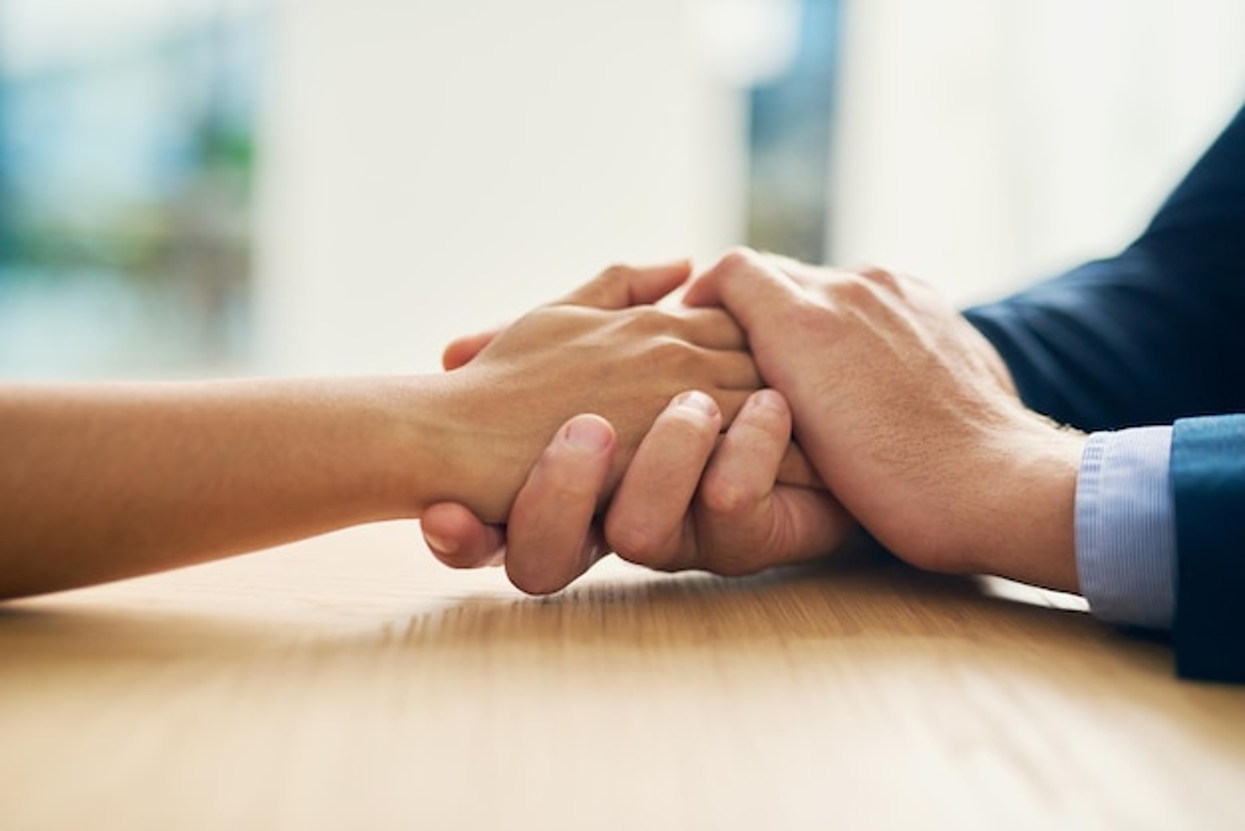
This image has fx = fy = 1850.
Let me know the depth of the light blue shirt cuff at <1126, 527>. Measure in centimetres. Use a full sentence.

The z-distance from the camera to the light blue shirt cuff at <1126, 527> is 72.4 cm.

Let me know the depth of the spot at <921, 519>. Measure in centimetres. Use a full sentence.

The z-distance from the camera to the spot at <921, 519> is 79.9 cm.

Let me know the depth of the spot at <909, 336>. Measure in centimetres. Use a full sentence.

The z-distance from the camera to the spot at <909, 336> is 87.7 cm.

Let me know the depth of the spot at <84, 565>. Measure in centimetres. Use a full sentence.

The z-distance from the camera to the spot at <84, 565> is 75.6 cm.

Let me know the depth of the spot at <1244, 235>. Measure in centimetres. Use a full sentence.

The z-distance from the camera to the spot at <1244, 235> is 95.4 cm.

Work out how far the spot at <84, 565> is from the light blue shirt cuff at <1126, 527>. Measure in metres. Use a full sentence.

The distance separating the spot at <84, 565> and the light blue shirt cuff at <1126, 527> is roughly 0.419 m.

